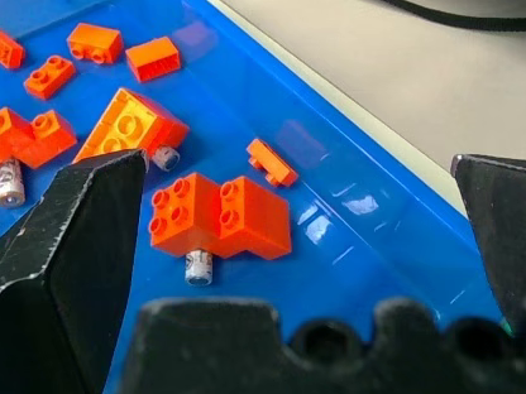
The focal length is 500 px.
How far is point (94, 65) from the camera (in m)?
0.313
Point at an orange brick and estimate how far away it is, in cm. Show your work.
Location: (52, 76)
Endpoints: (33, 93), (67, 59)
Size in pixels = sqrt((67 - 33)^2 + (93 - 59)^2) = 48 px
Actual size ≈ 3.0 cm
Distance from the camera = focal length * actual size / size in pixels = 500 * 3.0 / 48 = 31.2 cm
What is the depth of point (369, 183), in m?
0.218
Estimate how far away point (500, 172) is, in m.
0.085
